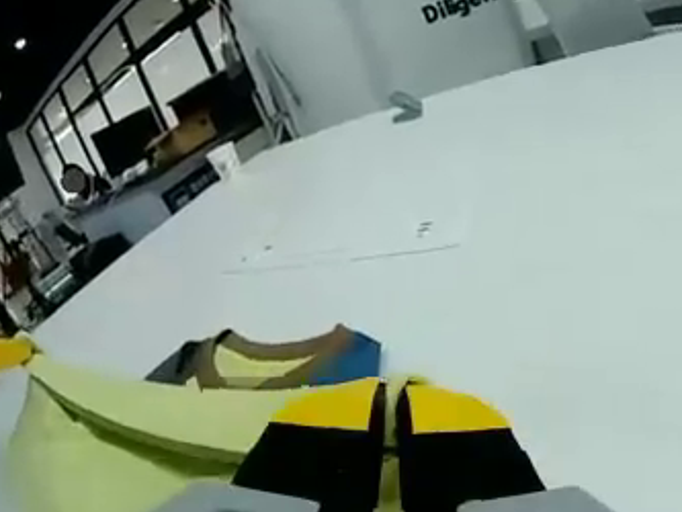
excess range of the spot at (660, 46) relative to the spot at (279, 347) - 215mm
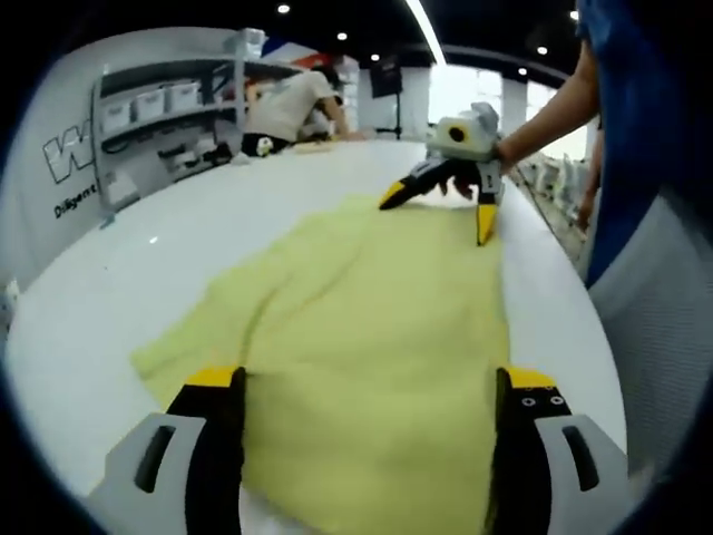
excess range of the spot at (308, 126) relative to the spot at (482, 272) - 1346mm
